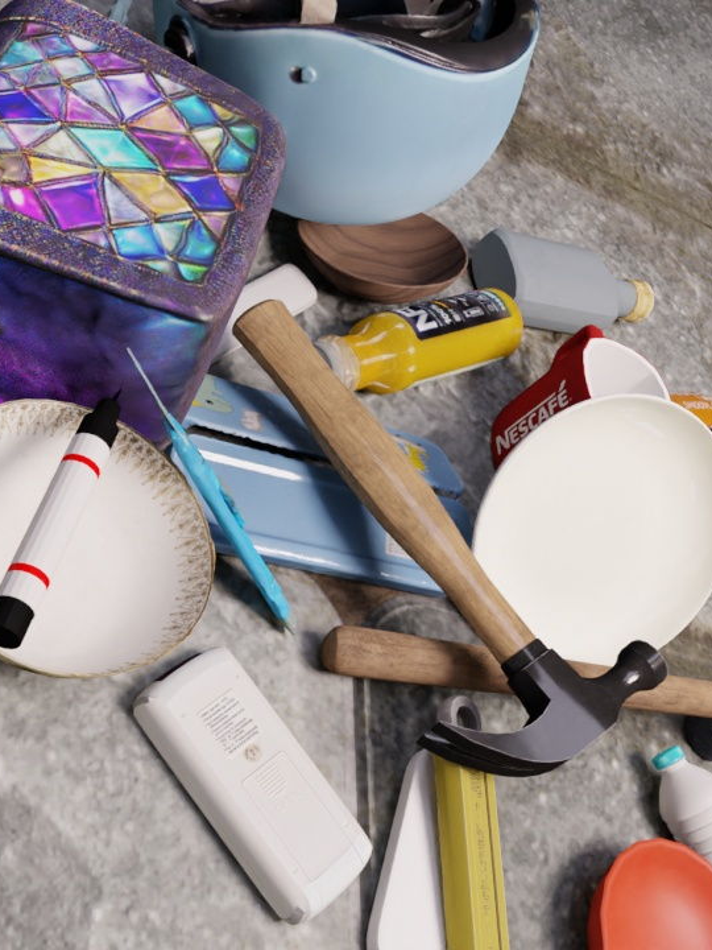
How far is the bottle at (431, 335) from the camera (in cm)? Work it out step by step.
Opposite edges: (333, 368), (520, 311)
Physical size across the line of sight ≈ 13.0 cm
Size in pixels = √((520 - 333)² + (368 - 311)²) = 195 px
Focal length ≈ 1210 px
Distance from the camera = focal length · physical size / size in pixels = 1210 · 13.0 / 195 = 80.7 cm
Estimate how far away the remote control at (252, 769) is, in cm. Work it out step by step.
Opposite edges: (172, 669), (337, 898)
Physical size across the line of sight ≈ 14.0 cm
Size in pixels = √((337 - 172)² + (898 - 669)²) = 282 px
Distance from the camera = focal length · physical size / size in pixels = 1210 · 14.0 / 282 = 60.1 cm
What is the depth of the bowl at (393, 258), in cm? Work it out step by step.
Opposite edges: (311, 261), (467, 254)
Physical size across the line of sight ≈ 10.8 cm
Size in pixels = √((467 - 311)² + (261 - 254)²) = 156 px
Distance from the camera = focal length · physical size / size in pixels = 1210 · 10.8 / 156 = 83.8 cm
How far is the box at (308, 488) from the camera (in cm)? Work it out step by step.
Opposite edges: (185, 429), (471, 519)
Physical size across the line of sight ≈ 17.8 cm
Size in pixels = √((471 - 185)² + (519 - 429)²) = 300 px
Distance from the camera = focal length · physical size / size in pixels = 1210 · 17.8 / 300 = 71.8 cm
